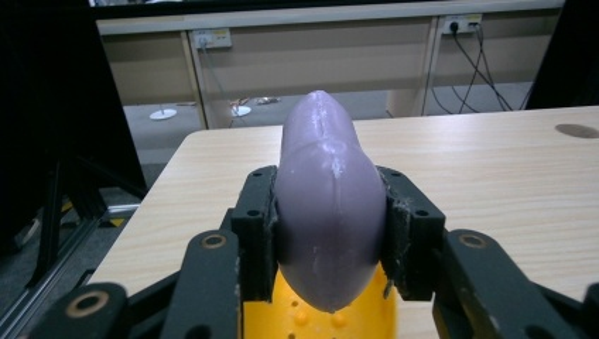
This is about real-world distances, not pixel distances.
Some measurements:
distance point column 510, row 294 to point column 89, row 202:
53.2 inches.
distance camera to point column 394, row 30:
60.9 inches.
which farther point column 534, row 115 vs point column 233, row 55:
Point column 233, row 55.
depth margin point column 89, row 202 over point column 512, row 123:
25.8 inches.
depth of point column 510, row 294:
2.1 inches.
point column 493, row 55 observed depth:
64.3 inches.
